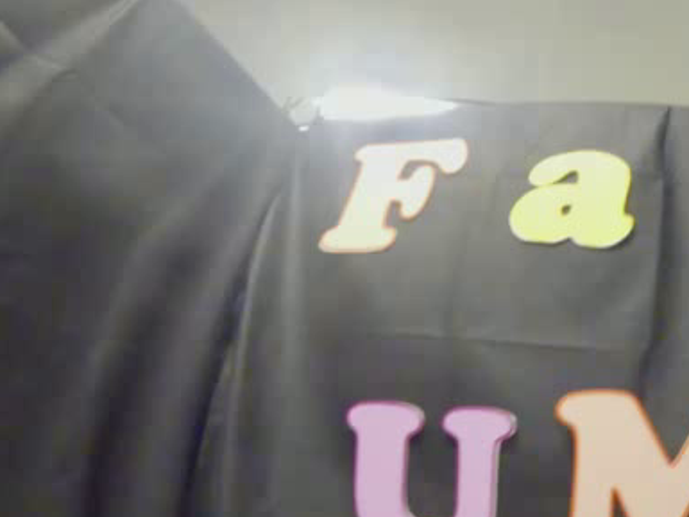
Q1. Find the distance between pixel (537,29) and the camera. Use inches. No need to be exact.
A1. Around 107 inches

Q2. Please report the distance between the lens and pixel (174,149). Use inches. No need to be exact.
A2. Around 46 inches

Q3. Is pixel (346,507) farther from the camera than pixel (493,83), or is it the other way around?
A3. Pixel (493,83)

